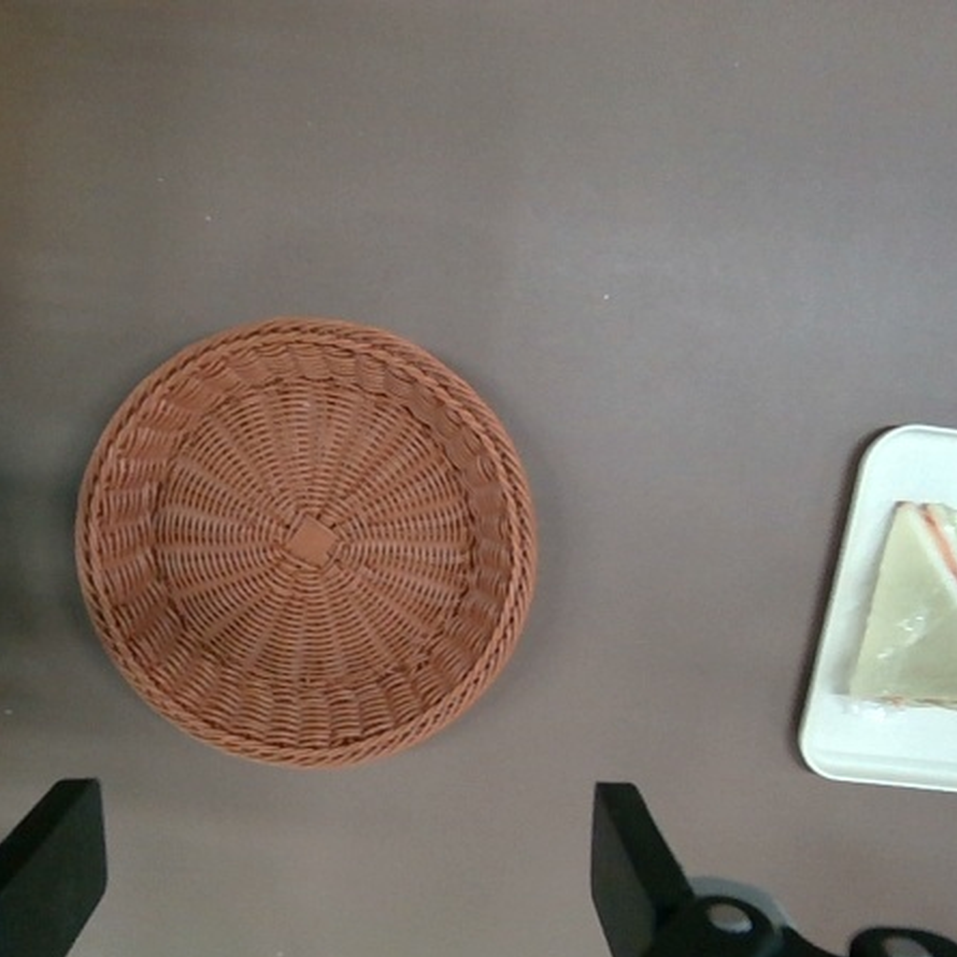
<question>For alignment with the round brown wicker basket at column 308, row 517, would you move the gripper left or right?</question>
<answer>Left, I think.</answer>
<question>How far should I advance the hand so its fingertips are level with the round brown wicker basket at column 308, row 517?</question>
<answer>It's 41.0 cm.</answer>
